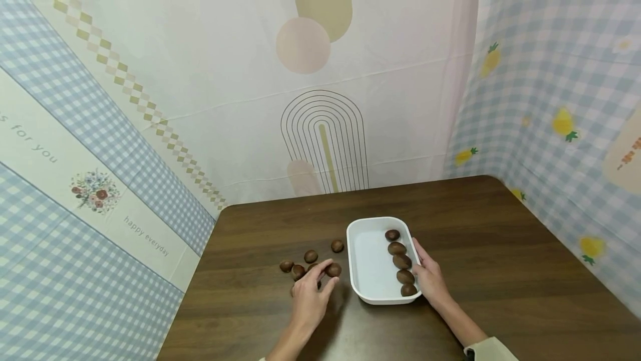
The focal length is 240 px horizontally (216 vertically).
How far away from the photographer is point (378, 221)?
687mm

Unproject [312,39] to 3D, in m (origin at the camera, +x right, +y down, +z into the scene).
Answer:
(-0.014, -0.350, 0.536)

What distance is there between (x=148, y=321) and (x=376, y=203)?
0.702m

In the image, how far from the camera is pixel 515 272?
0.561 m

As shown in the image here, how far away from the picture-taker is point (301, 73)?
0.588 meters

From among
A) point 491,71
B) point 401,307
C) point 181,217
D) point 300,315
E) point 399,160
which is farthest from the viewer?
point 399,160

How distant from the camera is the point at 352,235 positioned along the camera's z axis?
69.5cm

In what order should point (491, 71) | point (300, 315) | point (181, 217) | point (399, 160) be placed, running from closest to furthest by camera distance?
1. point (300, 315)
2. point (491, 71)
3. point (181, 217)
4. point (399, 160)

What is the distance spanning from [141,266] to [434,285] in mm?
639

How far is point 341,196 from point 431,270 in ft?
1.399

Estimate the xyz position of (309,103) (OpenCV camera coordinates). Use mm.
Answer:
(-24, -236, 654)

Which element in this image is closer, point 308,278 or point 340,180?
point 308,278

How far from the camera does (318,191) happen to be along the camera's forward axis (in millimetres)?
888

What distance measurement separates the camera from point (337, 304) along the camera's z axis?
0.575 metres

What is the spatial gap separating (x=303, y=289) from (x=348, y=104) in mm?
516

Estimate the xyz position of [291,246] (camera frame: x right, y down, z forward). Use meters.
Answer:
(-0.084, 0.225, 0.734)

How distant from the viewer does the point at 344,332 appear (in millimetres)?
531

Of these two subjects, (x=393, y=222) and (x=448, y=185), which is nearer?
(x=393, y=222)

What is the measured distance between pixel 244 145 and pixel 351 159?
34.7cm

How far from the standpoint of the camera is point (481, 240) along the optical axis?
2.126 ft

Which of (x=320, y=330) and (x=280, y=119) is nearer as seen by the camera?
(x=320, y=330)

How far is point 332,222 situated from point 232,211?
15.32 inches

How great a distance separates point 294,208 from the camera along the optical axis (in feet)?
2.835
